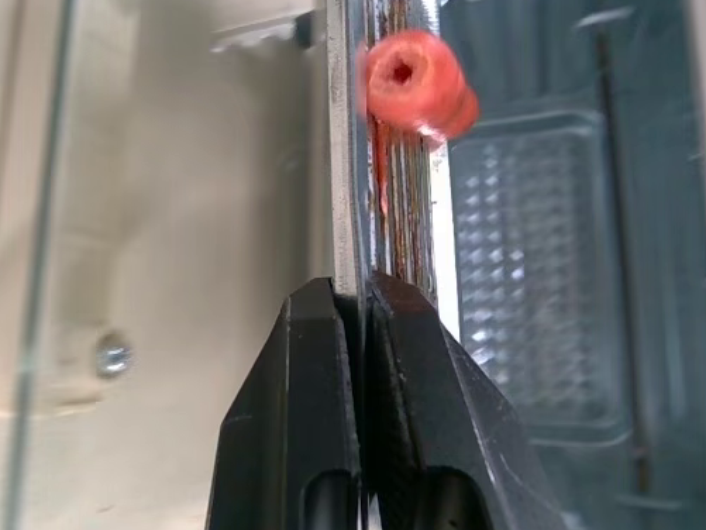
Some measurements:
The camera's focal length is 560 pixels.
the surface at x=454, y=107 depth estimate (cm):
11.0
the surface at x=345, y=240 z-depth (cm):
8.3
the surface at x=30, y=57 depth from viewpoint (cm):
15.1
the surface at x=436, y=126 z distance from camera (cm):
11.3
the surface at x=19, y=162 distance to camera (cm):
14.5
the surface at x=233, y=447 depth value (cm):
6.0
